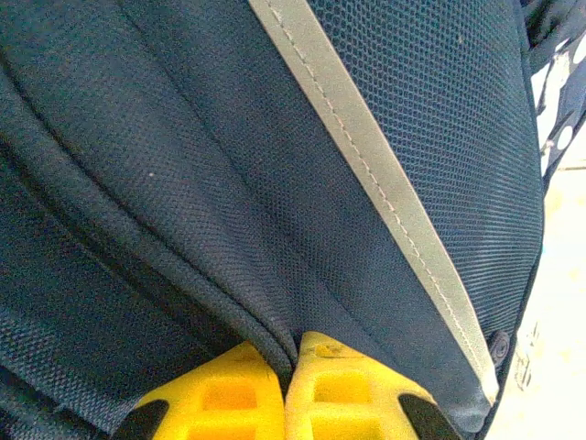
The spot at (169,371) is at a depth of 8.2cm.
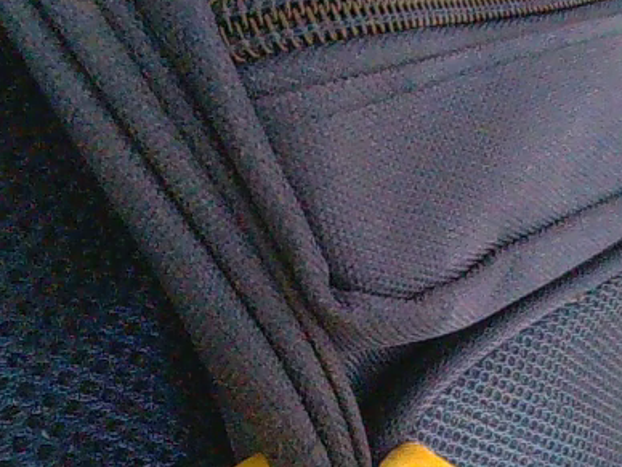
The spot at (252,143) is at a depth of 8.3cm.
